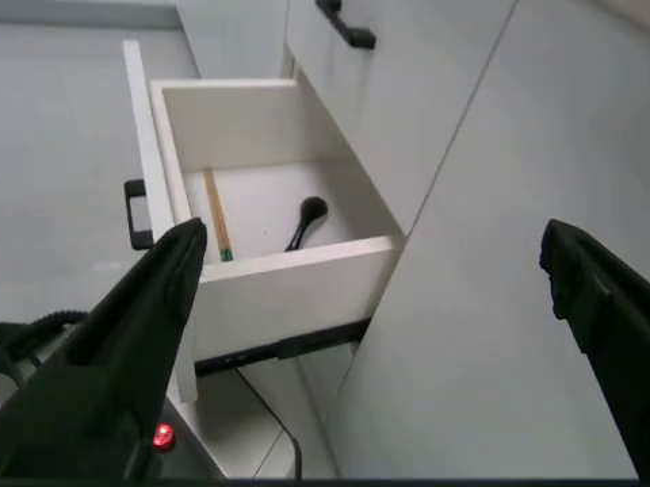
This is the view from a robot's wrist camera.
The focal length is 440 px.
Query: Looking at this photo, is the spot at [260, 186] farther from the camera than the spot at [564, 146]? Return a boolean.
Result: True
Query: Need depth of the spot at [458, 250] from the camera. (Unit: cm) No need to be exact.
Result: Approximately 32cm
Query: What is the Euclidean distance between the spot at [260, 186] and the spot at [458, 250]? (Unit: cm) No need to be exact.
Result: Approximately 39cm
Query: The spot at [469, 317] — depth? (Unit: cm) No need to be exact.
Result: Approximately 32cm
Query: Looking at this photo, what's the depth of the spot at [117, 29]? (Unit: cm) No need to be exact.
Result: Approximately 155cm
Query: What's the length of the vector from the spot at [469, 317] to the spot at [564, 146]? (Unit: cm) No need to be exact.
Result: Approximately 14cm
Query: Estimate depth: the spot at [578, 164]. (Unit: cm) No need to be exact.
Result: Approximately 22cm
